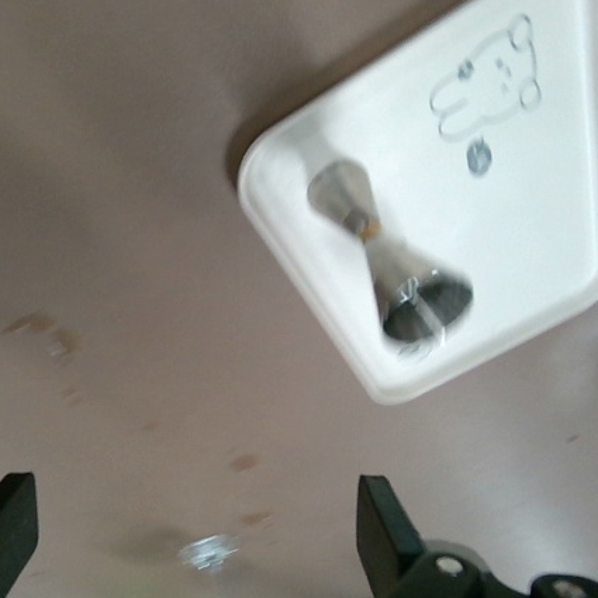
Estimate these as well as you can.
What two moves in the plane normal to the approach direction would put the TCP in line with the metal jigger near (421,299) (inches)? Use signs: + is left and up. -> -3.9, +2.2
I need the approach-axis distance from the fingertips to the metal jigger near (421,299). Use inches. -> 3.7
